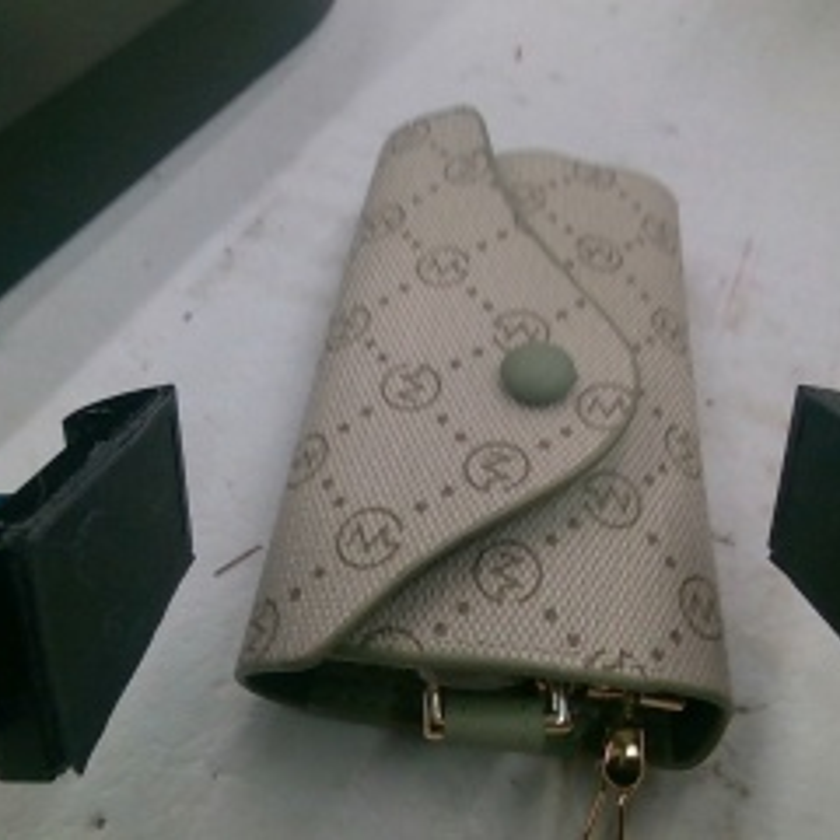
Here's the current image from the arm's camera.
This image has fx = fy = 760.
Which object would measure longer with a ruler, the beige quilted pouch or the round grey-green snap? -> beige quilted pouch
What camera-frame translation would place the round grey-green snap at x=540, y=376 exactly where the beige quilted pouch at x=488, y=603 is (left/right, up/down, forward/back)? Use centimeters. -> left: 0.9, then down: 2.9, then back: 1.3
